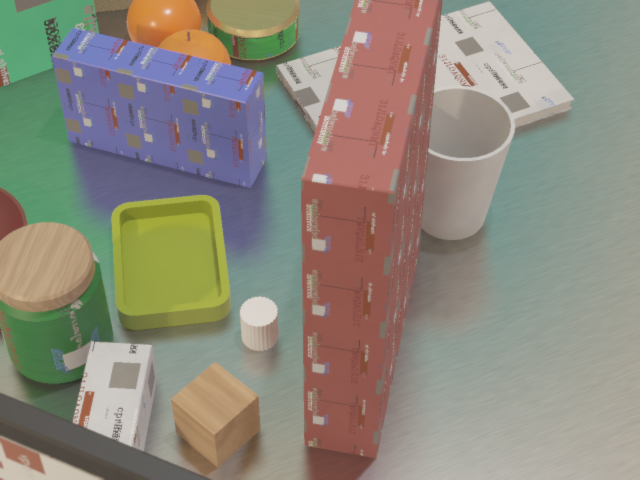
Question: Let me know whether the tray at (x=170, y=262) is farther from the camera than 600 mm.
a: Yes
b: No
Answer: a

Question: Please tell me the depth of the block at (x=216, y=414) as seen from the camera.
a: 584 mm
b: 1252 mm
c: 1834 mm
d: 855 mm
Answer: d

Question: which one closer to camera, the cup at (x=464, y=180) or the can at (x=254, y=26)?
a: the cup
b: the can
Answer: a

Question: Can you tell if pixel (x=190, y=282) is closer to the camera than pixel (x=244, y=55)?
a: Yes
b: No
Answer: a

